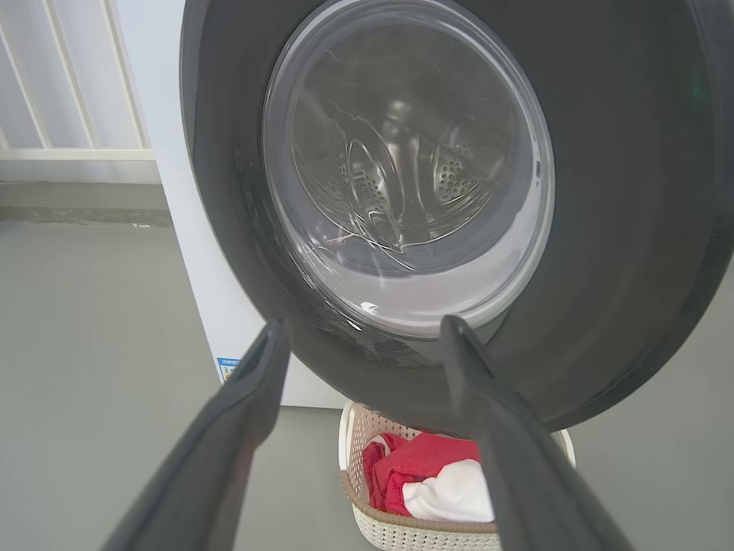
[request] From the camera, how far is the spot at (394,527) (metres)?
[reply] 0.405
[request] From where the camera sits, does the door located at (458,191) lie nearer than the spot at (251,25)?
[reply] no
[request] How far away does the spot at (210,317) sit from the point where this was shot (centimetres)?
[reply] 56.6
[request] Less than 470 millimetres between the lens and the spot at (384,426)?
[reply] no
